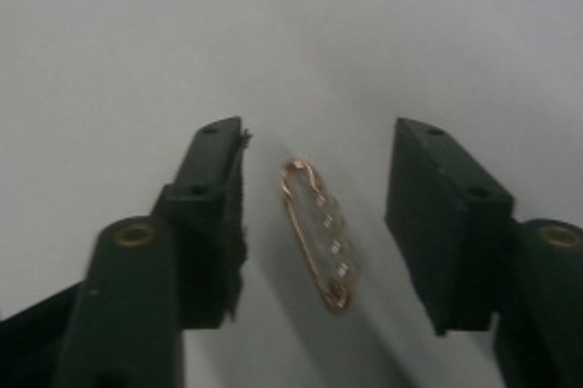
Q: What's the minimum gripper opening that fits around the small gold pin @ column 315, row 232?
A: 0.013 m.
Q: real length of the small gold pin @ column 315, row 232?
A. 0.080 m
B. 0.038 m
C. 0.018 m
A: B
